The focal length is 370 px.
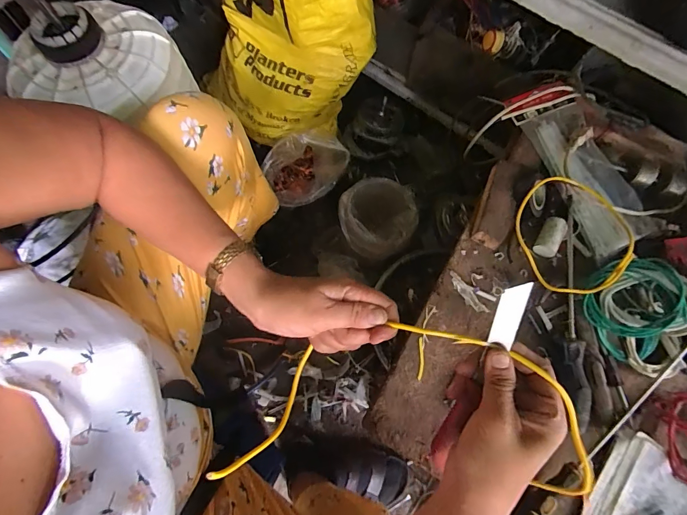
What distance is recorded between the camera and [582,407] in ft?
1.444

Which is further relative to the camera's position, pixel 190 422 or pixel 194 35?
pixel 194 35

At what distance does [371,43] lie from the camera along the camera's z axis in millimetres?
721

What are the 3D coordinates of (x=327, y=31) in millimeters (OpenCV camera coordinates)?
(-28, -395, 637)

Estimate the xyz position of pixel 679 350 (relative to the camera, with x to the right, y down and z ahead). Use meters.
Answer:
(0.427, 0.119, 0.464)

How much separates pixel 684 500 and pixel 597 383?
0.491 ft

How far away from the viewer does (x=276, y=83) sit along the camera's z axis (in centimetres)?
73.3

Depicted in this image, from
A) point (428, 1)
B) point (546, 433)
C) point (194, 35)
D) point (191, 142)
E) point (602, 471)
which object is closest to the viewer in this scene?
point (546, 433)

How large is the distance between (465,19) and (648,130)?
1.382ft

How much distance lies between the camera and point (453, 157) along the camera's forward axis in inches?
37.42

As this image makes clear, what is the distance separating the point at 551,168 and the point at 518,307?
1.202 feet

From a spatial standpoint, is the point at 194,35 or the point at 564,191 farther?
the point at 194,35

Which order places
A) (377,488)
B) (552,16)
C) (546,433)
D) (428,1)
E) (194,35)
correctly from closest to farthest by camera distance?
(546,433) → (552,16) → (377,488) → (428,1) → (194,35)

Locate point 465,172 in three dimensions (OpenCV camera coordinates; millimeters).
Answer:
(307, -215, 921)

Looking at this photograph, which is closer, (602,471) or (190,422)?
(190,422)

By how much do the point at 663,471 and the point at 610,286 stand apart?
223mm

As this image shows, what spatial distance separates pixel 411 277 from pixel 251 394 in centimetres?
40.6

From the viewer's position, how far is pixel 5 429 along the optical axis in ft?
0.636

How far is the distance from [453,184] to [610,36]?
1.342 ft

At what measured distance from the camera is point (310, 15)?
593mm

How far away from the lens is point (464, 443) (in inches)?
10.44

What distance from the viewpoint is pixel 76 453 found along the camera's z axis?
9.06 inches

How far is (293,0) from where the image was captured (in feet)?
1.846
